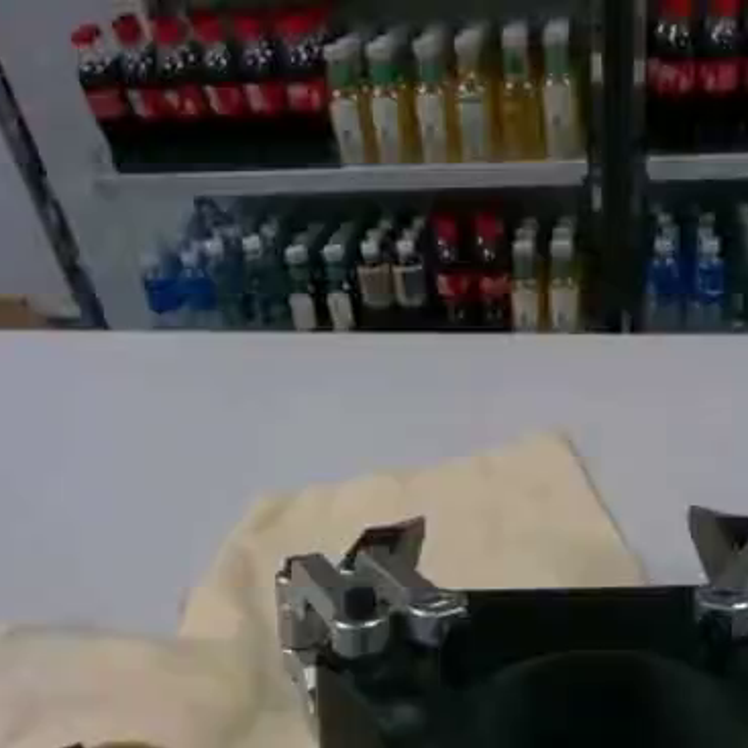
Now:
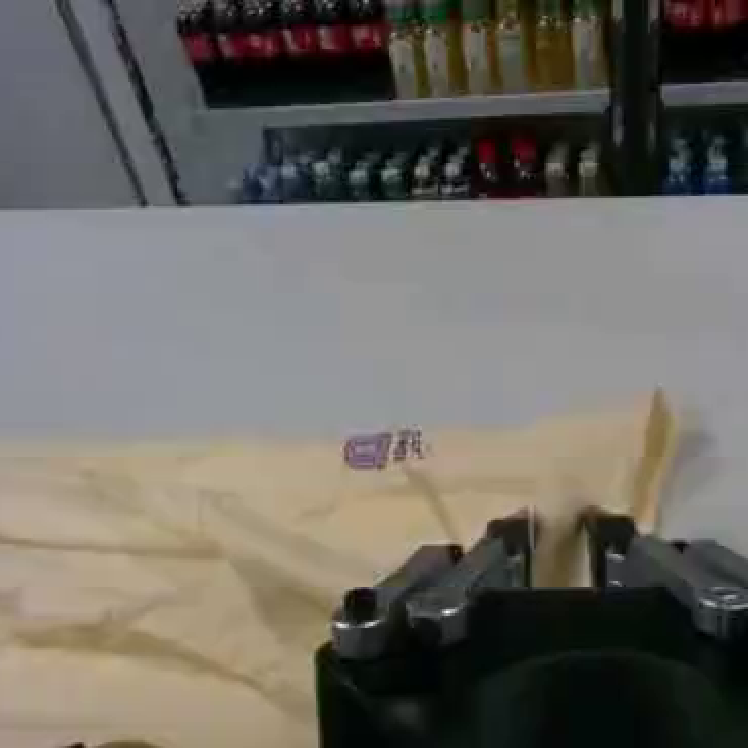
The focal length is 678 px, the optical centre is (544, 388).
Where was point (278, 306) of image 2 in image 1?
[46, 552]
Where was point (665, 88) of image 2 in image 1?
[651, 160]
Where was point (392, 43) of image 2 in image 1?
[334, 104]
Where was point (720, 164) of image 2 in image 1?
[713, 245]
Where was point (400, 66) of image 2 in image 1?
[344, 129]
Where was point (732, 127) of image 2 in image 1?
[726, 201]
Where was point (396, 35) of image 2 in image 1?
[339, 95]
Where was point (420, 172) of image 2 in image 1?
[368, 248]
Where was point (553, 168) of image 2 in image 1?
[521, 247]
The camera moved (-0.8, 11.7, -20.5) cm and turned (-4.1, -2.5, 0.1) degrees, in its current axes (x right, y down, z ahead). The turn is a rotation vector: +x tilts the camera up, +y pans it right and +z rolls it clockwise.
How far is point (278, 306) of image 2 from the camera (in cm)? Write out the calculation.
In image 1: (46, 552)
Lens distortion: small
With the camera's turn undone = (46, 552) rotated by (4.1, 2.5, -0.1) degrees = (97, 498)
Parallax in y = 498 - 306 = 192 px
Pixels from centre = 498 - 388 = 110 px
Depth = (focal length * move down - pixels from centre * move ahead) / parallax = (678 * 11.7 - 110 * (-20.5)) / 192 = (7932.6 - (-2255)) / 192 = 10187.6 / 192 = 53.1 cm
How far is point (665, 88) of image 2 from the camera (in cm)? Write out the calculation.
In image 1: (651, 160)
Lens distortion: small
With the camera's turn undone = (651, 160) rotated by (4.1, 2.5, -0.1) degrees = (684, 102)
Parallax in x = 684 - 665 = 19 px
Pixels from centre = 684 - 544 = 140 px
Depth = (focal length * move right - pixels from centre * move ahead) / parallax = (678 * (-0.8) - 140 * (-20.5)) / 19 = (-542.4 - (-2870)) / 19 = 2327.6 / 19 = 122.5 cm
